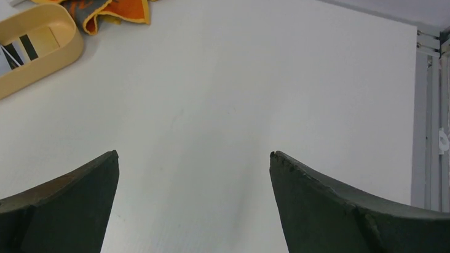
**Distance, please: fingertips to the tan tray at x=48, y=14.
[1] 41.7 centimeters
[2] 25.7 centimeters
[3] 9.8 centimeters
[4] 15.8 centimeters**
1

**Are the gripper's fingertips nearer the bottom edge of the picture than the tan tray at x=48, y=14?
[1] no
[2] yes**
2

